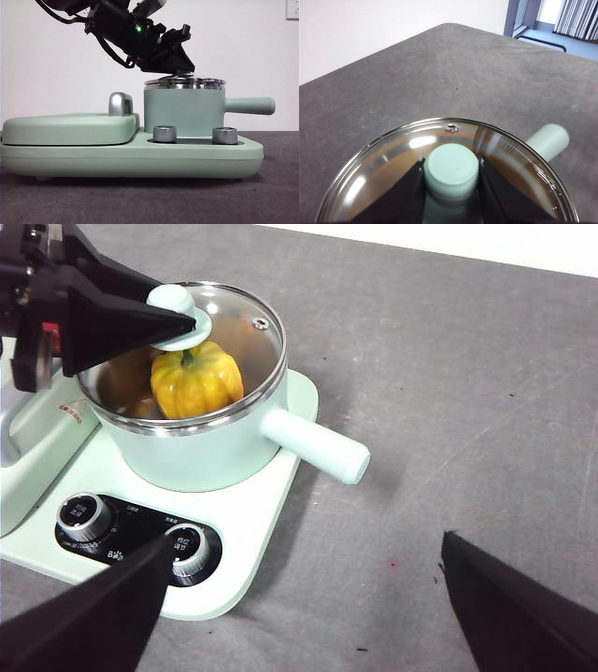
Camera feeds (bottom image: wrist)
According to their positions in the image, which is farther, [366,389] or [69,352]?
[366,389]

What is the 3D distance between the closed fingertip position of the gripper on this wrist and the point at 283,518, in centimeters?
28.1

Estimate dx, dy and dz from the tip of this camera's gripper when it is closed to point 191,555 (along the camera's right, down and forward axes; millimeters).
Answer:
(-82, 47, 176)

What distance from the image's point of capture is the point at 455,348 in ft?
1.794

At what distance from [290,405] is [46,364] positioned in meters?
0.215

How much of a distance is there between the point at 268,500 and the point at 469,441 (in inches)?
9.42

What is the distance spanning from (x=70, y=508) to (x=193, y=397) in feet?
0.417

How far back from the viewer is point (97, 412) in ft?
0.988

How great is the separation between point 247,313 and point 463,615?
0.315 meters

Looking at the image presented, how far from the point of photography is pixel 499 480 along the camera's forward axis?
16.84 inches

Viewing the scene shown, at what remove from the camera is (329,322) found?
1.900ft

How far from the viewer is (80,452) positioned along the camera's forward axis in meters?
0.373

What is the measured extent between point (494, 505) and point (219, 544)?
0.264 metres

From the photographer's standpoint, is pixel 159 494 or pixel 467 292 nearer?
pixel 159 494

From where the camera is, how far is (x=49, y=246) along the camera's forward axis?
250 millimetres

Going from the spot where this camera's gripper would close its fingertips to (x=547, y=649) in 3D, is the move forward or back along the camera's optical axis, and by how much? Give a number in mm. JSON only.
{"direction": "back", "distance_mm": 48}

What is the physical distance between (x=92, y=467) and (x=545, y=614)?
36.8 centimetres

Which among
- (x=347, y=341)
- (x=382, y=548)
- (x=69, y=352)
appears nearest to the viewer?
(x=69, y=352)

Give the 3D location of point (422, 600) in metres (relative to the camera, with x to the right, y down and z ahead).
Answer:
(0.098, 0.130, 0.355)

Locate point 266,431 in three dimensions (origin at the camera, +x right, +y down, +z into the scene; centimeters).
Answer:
(-3.1, -1.1, 32.3)

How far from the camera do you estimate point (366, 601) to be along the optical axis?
0.354 m

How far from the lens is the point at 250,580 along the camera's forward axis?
0.319m

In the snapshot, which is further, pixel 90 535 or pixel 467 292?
pixel 467 292

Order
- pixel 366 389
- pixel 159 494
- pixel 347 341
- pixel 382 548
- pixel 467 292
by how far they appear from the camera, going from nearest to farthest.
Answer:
1. pixel 159 494
2. pixel 382 548
3. pixel 366 389
4. pixel 347 341
5. pixel 467 292

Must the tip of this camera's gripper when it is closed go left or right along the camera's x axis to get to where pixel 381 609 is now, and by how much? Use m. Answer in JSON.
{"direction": "right", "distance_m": 0.061}

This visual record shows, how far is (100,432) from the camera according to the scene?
1.266ft

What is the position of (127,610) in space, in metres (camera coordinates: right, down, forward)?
(-0.041, 0.038, 0.097)
